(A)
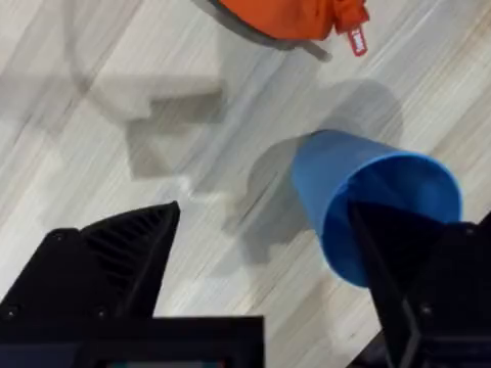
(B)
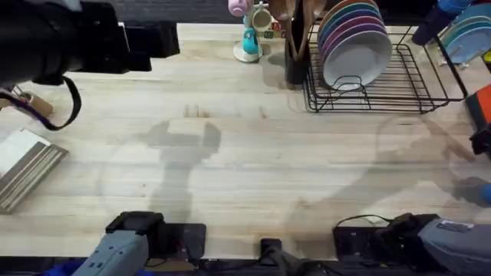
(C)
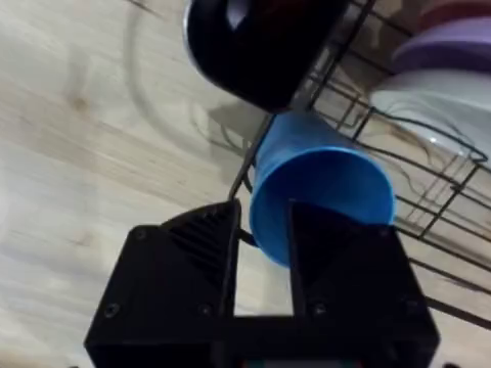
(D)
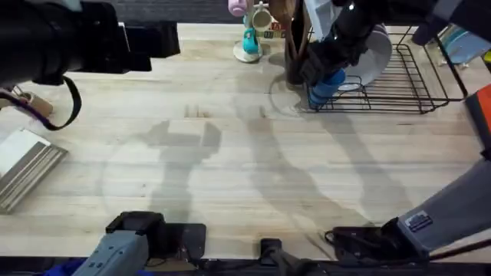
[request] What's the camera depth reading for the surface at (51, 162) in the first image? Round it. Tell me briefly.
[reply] 25 cm, roughly.
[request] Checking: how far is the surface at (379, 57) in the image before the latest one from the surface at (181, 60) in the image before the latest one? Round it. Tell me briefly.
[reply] roughly 15 cm
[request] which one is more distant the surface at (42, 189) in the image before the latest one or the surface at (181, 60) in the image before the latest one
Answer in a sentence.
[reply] That's the surface at (42, 189) in the image before the latest one.
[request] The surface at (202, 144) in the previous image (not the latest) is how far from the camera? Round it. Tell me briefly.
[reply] Maybe 31 cm.
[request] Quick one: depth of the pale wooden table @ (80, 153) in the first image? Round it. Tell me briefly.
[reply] Approximately 26 cm.
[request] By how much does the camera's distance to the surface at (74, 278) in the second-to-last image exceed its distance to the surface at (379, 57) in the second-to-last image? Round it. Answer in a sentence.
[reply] I'd say 9 cm.
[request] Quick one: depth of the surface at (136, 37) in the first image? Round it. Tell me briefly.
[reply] Roughly 24 cm from the viewpoint.
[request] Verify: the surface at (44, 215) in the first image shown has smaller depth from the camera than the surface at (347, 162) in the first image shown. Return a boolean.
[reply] false
